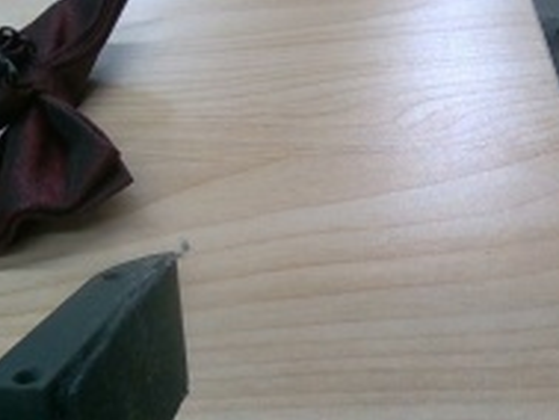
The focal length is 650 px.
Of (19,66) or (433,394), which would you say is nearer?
(433,394)

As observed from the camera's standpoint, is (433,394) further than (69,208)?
No

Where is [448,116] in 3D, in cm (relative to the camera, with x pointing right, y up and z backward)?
(5.3, 2.9, -19.9)

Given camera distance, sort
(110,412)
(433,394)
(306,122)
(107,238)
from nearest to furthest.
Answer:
(110,412) < (433,394) < (107,238) < (306,122)

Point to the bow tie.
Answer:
(36, 125)

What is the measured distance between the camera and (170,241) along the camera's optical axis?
0.18m

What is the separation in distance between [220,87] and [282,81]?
0.02m

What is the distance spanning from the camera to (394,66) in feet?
0.74

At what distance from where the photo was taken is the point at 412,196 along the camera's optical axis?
0.17m

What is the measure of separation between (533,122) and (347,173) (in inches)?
2.36

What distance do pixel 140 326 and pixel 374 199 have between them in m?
0.10

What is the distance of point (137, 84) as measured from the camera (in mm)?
242

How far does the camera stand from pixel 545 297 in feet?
0.47

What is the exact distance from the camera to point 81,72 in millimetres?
233

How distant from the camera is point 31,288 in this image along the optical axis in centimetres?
17.5

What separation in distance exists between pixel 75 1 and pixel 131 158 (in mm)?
77

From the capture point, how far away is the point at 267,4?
0.896ft

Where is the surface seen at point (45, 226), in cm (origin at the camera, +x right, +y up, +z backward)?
(-6.4, -0.5, -19.3)
